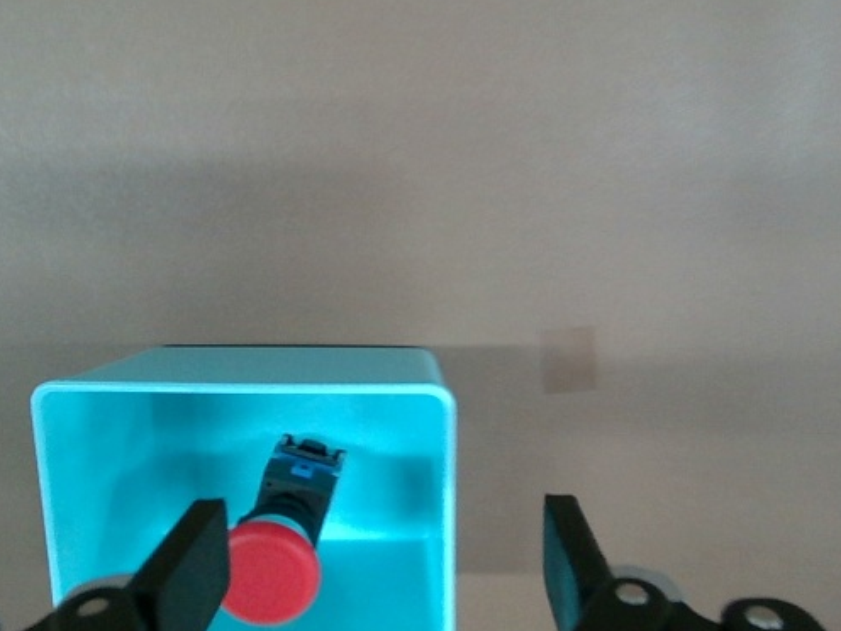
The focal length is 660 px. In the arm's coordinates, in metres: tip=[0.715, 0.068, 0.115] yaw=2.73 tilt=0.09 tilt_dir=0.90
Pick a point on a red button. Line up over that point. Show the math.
Red button: at (277, 570)
Spot straight below the gripper: (411, 367)
Error right in the image ≈ -0.042 m
Error up in the image ≈ -0.042 m
Image right, in the arm's axes = (cos(yaw), sin(yaw)) = (cos(2.73), sin(2.73)) = (-0.916, 0.400)
Image up, in the arm's axes = (-sin(yaw), cos(yaw)) = (-0.400, -0.916)
Move = error right × image right + error up × image up = -0.042 × (-0.916, 0.400) + (-0.042) × (-0.400, -0.916) = (0.055, 0.022) m
New position = tip + move = (0.715, 0.068) + (0.055, 0.022) = (0.770, 0.090) m
Length of the move = √(0.055² + 0.022²) = 0.059 m
Lined up before moving (within 0.02 m)? 0.059 ≥ 0.02, so no
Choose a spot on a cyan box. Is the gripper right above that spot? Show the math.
Cyan box: at (119, 455)
Spot straight below the gripper: (411, 367)
Error right in the image ≈ -0.117 m
Error up in the image ≈ -0.026 m
Image right, in the arm's axes = (cos(yaw), sin(yaw)) = (cos(2.73), sin(2.73)) = (-0.916, 0.400)
Image up, in the arm's axes = (-sin(yaw), cos(yaw)) = (-0.400, -0.916)
Move = error right × image right + error up × image up = -0.117 × (-0.916, 0.400) + (-0.026) × (-0.400, -0.916) = (0.118, -0.023) m
New position = tip + move = (0.715, 0.068) + (0.118, -0.023) = (0.833, 0.045) m
Length of the move = √(0.118² + (-0.023)²) = 0.120 m
Lined up (within 0.02 m)? 0.120 ≥ 0.02, so no
